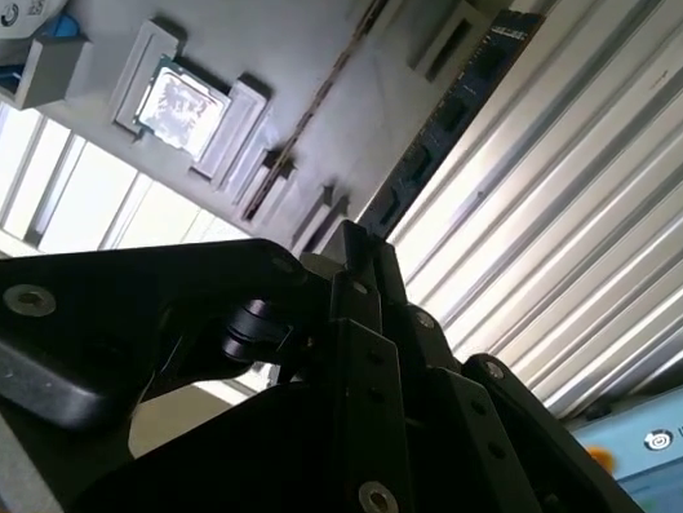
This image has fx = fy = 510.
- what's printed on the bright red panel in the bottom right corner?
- the panel is light blue, not red; it has a round white logo on it
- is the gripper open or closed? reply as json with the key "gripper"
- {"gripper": "closed"}
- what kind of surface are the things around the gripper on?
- it's a grey panel with raised slots and holders, next to a ridged, light metallic-looking section.
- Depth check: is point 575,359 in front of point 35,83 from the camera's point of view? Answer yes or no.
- no
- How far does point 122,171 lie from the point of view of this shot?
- 284 mm
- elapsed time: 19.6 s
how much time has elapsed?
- 19.6 seconds have elapsed.
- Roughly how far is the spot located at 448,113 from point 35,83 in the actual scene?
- 184 mm
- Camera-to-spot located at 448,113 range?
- 155 mm
